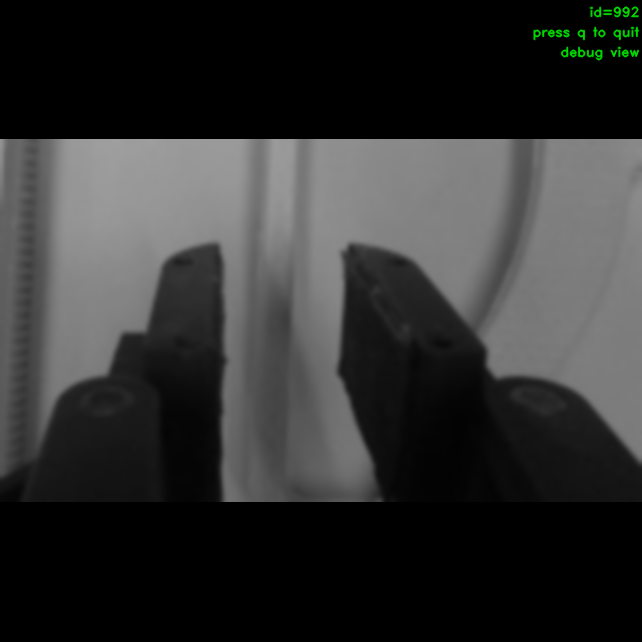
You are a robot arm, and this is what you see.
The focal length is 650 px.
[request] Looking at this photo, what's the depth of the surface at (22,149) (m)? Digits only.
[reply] 0.117
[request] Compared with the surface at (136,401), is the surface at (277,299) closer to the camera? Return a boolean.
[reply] false
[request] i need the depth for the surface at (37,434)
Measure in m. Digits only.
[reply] 0.111
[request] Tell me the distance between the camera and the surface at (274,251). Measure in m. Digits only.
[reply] 0.120
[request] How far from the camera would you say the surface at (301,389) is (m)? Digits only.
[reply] 0.113
